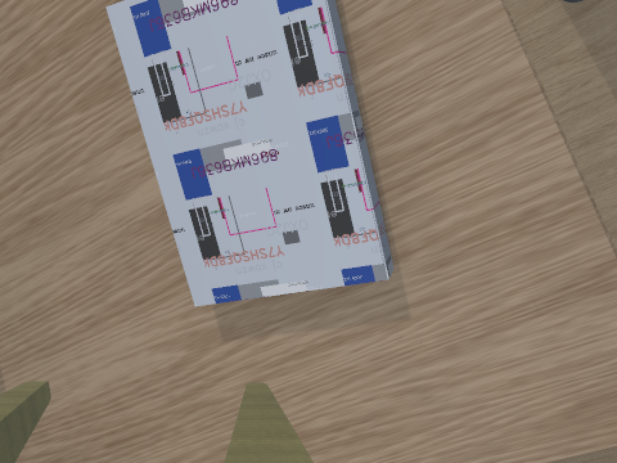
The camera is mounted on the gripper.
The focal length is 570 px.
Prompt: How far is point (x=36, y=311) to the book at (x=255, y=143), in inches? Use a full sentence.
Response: The vector from point (x=36, y=311) to the book at (x=255, y=143) has a length of 10.3 in.

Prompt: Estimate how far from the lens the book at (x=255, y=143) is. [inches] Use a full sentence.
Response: Looking through the camera, the book at (x=255, y=143) is about 14.3 in away.

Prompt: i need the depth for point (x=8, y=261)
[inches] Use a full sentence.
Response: In this image, the depth of point (x=8, y=261) is roughly 18.8 in.

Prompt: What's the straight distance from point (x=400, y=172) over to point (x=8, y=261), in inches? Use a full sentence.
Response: The straight-line distance between point (x=400, y=172) and point (x=8, y=261) is 13.2 in.

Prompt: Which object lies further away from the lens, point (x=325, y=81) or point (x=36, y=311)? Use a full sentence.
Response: Comparing point (x=325, y=81) with point (x=36, y=311), the object at greater depth is point (x=36, y=311).

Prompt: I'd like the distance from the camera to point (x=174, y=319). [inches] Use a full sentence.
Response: Point (x=174, y=319) is at a depth of 17.5 in.

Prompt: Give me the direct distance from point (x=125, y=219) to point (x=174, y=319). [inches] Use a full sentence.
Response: The distance of point (x=125, y=219) from point (x=174, y=319) is about 3.4 in.

